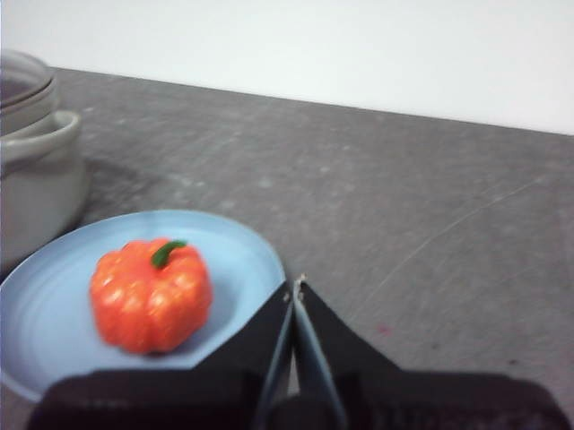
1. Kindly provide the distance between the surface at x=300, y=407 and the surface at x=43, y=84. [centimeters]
34.2 centimetres.
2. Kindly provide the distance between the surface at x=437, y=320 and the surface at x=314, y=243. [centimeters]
13.0 centimetres.
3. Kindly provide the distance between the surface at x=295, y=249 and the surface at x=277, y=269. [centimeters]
6.3 centimetres.
